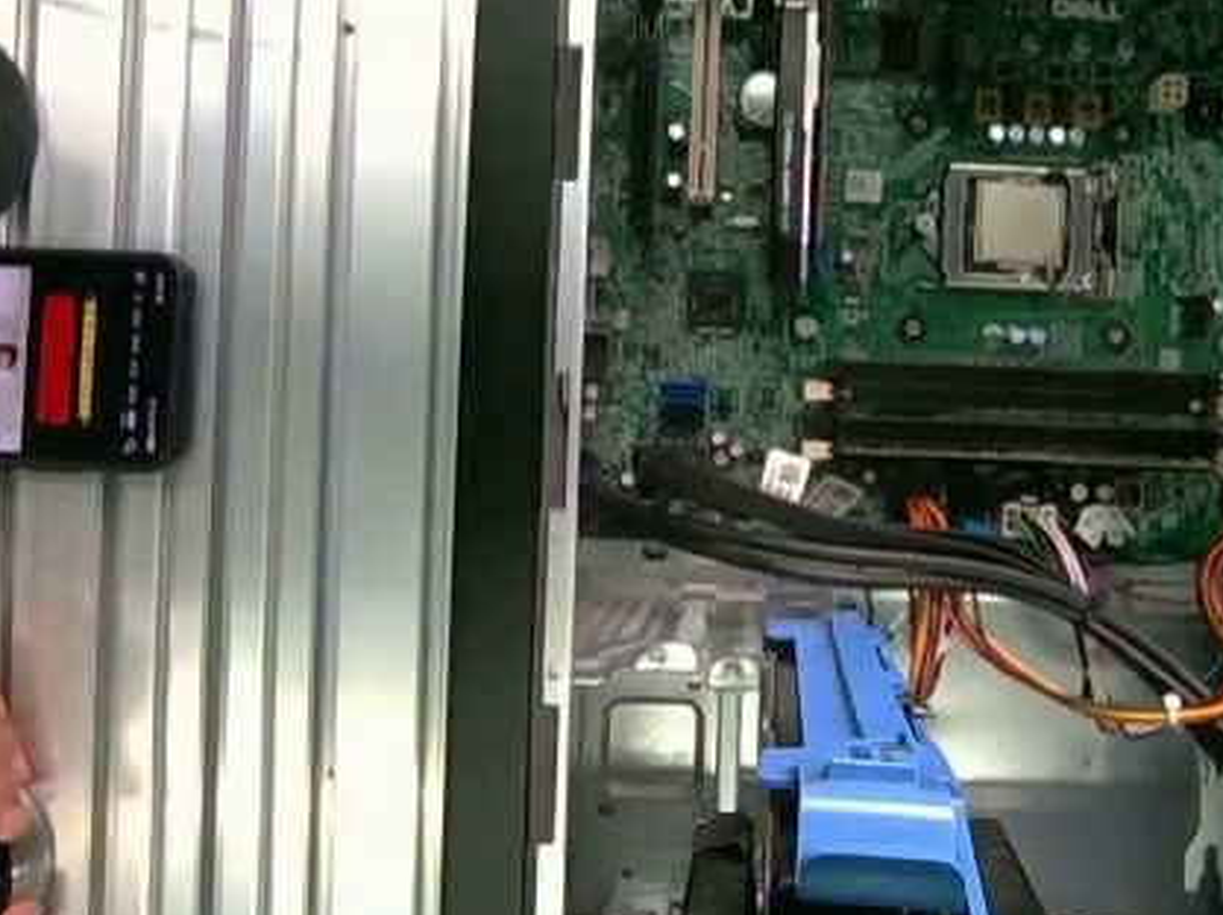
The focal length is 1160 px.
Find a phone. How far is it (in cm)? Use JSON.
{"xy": [39, 359], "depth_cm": 41.2}
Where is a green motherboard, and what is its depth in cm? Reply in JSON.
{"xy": [1030, 177], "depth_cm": 41.8}
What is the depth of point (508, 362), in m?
0.260
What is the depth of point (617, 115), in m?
0.419
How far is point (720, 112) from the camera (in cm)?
41.7
